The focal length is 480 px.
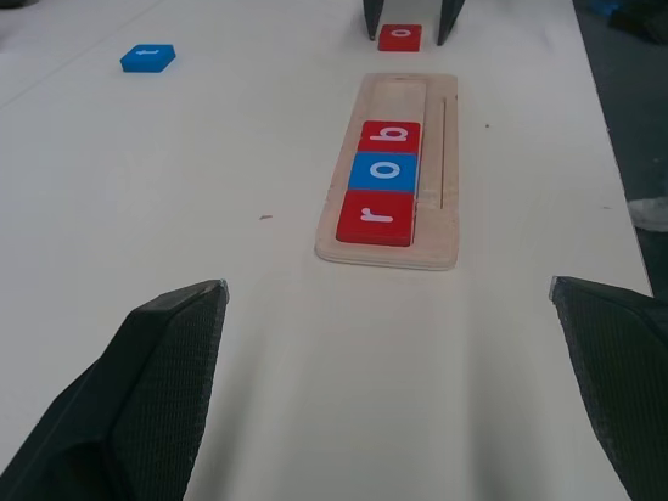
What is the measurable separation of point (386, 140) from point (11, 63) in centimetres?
38.8

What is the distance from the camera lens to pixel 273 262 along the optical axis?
0.779 ft

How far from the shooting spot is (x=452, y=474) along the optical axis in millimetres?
157

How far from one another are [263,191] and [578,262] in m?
0.17

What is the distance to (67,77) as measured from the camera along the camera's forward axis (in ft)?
1.38

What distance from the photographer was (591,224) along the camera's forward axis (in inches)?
9.29

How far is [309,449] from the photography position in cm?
16.7

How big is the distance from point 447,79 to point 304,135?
12.0 centimetres

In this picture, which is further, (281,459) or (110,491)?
(281,459)

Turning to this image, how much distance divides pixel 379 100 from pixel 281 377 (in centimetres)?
22.1

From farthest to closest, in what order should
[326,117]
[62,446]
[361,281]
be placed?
1. [326,117]
2. [361,281]
3. [62,446]

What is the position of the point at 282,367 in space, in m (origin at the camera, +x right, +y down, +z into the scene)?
(-0.020, 0.046, 0.192)

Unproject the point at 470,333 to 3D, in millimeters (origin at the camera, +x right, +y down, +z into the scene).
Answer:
(56, 34, 196)

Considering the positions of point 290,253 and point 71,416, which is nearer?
point 71,416

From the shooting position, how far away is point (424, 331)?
0.20 metres

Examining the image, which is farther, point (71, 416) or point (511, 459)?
point (511, 459)

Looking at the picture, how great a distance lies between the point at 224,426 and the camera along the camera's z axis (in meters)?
0.18

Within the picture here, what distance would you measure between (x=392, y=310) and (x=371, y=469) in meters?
0.07

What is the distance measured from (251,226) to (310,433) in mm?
122

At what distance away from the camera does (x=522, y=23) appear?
42.3 cm

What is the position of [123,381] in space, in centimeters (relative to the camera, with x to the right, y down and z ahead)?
(-2.8, 1.7, 6.5)

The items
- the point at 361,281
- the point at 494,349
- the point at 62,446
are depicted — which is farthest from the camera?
the point at 361,281

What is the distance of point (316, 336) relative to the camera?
7.96 inches
